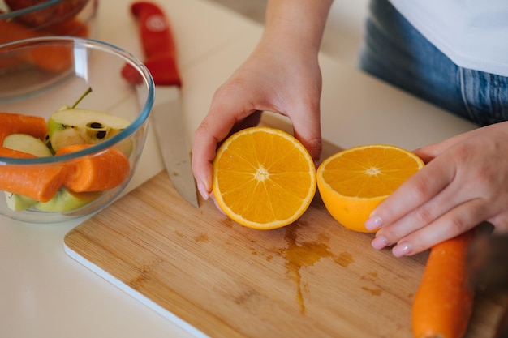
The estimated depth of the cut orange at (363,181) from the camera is 64.8cm.
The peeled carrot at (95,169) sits 63.8cm from the camera.
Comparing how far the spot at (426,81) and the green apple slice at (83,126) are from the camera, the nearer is the green apple slice at (83,126).
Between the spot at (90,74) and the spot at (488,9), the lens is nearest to the spot at (488,9).
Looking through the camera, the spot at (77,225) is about 67.6cm away.
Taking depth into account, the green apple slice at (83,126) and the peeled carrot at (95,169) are 6.0cm apart.
